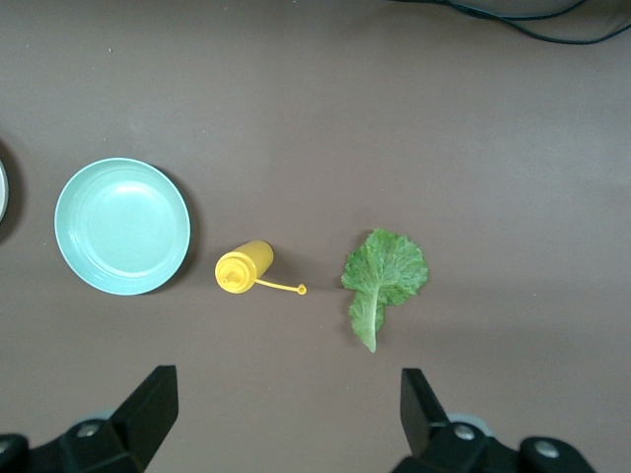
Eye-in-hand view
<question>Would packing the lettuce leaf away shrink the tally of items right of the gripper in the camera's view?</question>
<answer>yes</answer>
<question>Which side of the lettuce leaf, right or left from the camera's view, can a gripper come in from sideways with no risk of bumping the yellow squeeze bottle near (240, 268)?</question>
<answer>right</answer>
